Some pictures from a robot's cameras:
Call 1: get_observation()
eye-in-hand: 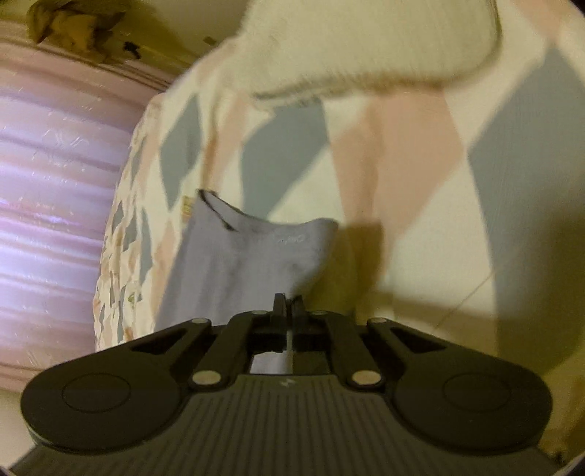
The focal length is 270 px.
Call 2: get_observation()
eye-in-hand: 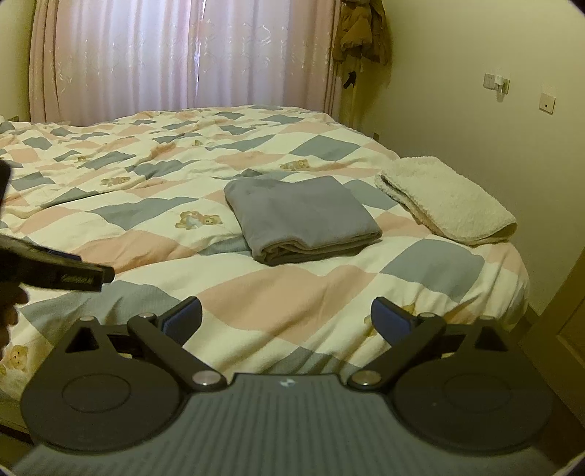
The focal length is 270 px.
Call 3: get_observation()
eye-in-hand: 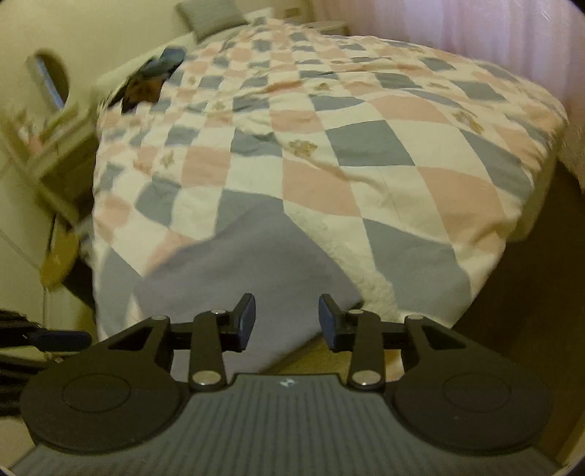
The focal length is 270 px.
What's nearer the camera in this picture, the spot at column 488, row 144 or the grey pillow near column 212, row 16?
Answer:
That's the spot at column 488, row 144.
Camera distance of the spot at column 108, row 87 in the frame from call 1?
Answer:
Approximately 1327 mm.
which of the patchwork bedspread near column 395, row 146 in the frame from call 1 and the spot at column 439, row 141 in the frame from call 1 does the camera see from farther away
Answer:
I think the patchwork bedspread near column 395, row 146 in the frame from call 1.
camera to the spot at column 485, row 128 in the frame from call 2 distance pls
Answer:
Somewhere near 1164 mm.
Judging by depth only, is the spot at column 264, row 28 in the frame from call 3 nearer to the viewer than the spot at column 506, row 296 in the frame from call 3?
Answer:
no
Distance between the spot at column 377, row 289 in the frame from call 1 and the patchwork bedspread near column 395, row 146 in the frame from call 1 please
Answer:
Looks like 106 mm.
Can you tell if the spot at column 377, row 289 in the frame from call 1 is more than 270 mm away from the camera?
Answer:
no
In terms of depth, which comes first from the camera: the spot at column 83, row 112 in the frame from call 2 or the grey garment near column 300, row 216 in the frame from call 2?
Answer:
That would be the grey garment near column 300, row 216 in the frame from call 2.
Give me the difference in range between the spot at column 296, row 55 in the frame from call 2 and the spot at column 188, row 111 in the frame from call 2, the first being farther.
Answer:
Roughly 581 mm farther from the camera.
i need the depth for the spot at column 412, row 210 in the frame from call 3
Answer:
Close to 391 mm.
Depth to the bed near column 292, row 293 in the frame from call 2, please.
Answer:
I'd say 306 mm.
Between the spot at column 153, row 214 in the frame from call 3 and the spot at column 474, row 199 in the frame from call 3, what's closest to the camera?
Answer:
Closer: the spot at column 474, row 199 in the frame from call 3
